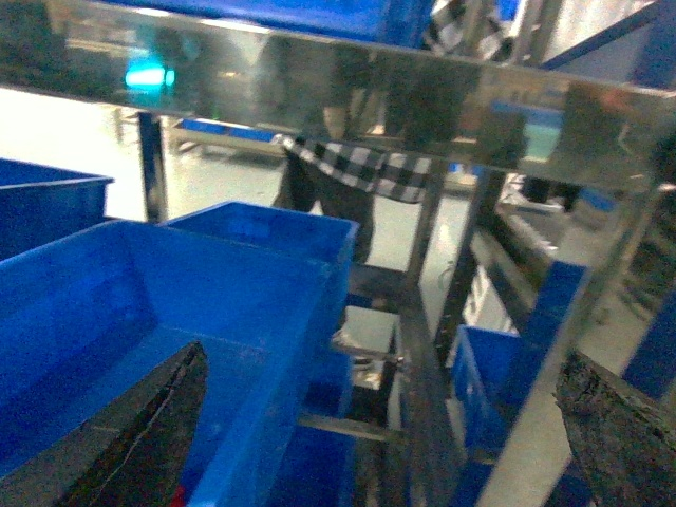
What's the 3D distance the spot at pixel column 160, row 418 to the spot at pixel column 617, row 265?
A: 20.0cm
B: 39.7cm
A: 20.0cm
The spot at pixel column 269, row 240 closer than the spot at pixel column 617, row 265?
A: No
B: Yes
A: No
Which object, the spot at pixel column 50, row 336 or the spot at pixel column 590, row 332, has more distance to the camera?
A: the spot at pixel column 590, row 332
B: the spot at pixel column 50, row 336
B: the spot at pixel column 50, row 336
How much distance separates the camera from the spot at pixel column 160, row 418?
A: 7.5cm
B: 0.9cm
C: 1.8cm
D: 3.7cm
A: 7.5cm
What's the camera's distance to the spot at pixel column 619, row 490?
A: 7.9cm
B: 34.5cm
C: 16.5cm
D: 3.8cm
A: 7.9cm
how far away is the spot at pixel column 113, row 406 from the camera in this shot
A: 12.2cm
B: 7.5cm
B: 7.5cm
